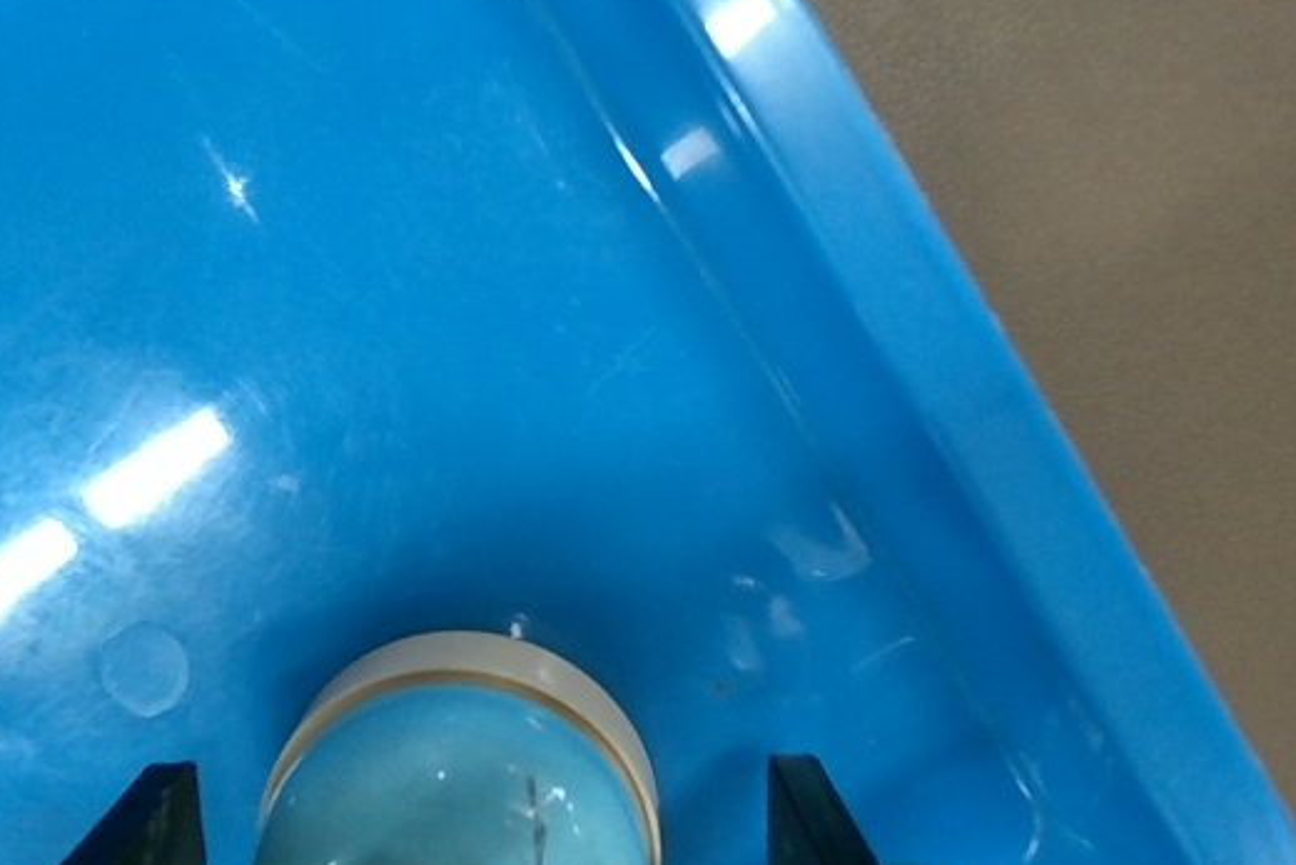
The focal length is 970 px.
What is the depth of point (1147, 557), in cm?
15.5
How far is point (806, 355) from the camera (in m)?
0.143
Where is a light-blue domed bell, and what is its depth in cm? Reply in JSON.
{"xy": [457, 861], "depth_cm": 12.7}
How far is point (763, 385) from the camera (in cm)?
15.1
